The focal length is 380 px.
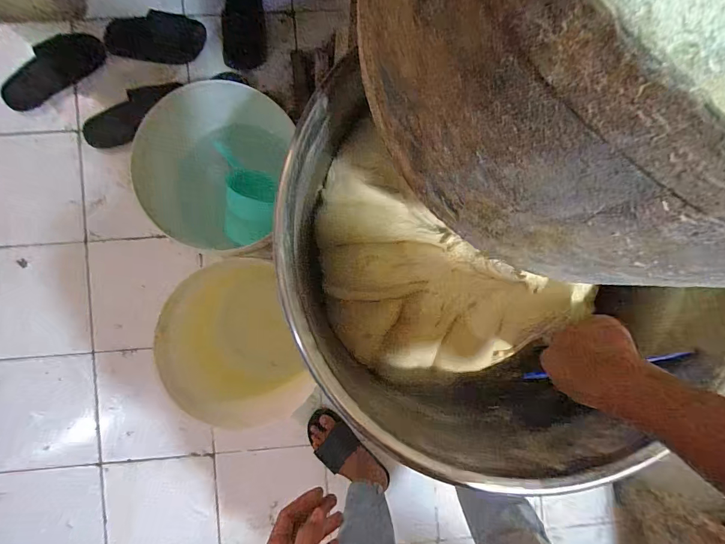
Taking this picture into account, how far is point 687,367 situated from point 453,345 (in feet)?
0.849

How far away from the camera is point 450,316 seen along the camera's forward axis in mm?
515

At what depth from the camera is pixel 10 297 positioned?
3.201ft

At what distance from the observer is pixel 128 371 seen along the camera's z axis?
99.2 centimetres

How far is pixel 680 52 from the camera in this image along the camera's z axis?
9.5cm

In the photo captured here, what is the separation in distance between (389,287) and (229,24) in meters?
0.891

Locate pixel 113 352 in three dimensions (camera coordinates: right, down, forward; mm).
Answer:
(-655, 212, 975)

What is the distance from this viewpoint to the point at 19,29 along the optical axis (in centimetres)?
87.9

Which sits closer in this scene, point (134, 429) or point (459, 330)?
point (459, 330)

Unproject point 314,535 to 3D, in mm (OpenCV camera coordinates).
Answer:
(-47, 260, 368)

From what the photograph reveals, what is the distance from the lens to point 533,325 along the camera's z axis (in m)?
0.515

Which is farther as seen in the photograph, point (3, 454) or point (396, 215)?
point (3, 454)

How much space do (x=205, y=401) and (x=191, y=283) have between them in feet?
0.839

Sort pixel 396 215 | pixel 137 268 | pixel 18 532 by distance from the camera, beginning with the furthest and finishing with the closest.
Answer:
pixel 18 532
pixel 137 268
pixel 396 215

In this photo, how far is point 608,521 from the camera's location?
42.46 inches

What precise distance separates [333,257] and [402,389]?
0.224 m

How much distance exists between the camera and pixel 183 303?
2.378 feet

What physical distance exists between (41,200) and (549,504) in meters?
1.719

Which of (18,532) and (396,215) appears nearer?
(396,215)

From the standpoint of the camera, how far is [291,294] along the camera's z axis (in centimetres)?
36.7

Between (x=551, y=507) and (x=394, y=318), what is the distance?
3.146 ft

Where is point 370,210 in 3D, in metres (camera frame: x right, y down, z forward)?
(0.011, -0.079, 0.494)

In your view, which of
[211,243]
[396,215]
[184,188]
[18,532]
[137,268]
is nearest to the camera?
[396,215]
